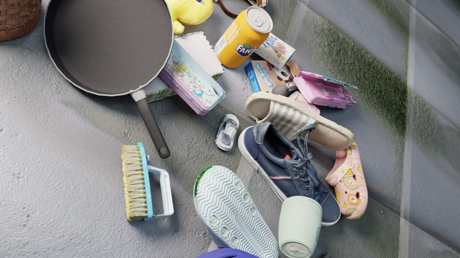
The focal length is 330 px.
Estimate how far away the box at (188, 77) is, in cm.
63.9
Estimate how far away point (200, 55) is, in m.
0.664
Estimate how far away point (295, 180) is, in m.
0.647
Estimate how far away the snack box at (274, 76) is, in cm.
83.3
